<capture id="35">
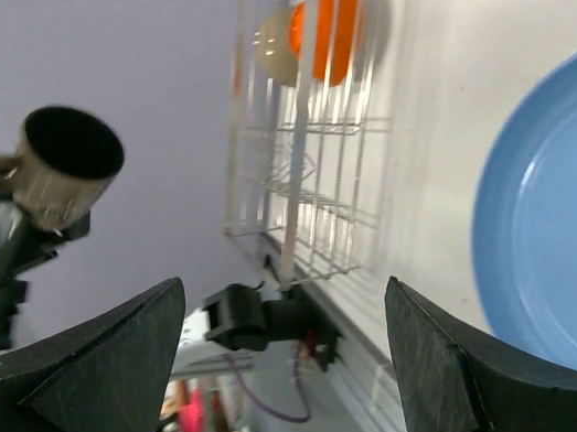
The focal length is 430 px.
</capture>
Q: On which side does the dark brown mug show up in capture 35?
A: left
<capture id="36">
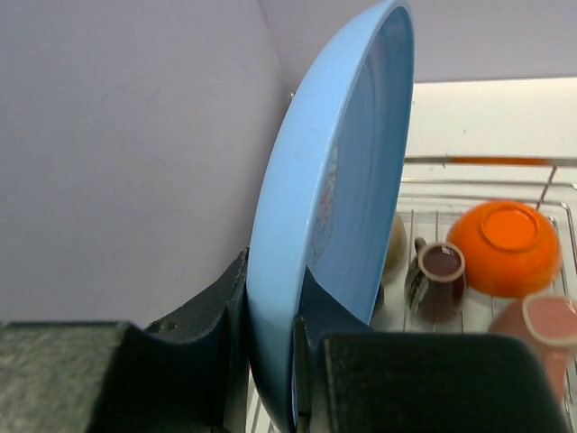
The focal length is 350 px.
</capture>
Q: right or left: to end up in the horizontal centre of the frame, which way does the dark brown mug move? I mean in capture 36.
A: left
